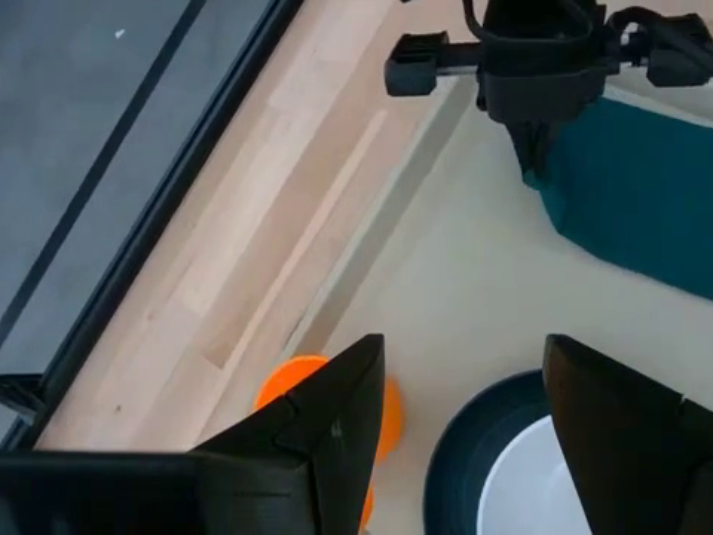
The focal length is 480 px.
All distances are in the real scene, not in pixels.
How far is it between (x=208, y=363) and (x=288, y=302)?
99mm

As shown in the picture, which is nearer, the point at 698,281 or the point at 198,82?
the point at 698,281

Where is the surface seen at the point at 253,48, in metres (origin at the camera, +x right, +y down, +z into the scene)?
(-0.107, -0.230, 0.518)

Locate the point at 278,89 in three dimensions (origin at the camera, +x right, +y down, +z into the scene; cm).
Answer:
(-8.0, -18.5, 51.3)

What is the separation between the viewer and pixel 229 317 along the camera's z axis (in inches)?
18.66

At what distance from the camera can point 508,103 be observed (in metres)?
0.239

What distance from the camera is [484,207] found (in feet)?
1.308

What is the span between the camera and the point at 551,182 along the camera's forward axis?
374mm

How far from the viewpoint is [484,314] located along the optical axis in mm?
379

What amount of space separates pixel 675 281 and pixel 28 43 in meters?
2.831

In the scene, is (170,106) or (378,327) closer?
(378,327)

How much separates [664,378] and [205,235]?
1.410 ft

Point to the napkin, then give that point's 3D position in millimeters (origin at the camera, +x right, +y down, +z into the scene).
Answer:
[710,208], at (260, -43, 328)

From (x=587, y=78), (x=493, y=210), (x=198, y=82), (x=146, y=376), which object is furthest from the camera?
(x=198, y=82)

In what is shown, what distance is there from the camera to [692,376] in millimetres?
314

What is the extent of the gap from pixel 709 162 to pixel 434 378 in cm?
26.7

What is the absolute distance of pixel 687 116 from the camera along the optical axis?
352mm

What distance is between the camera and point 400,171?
41.7 centimetres
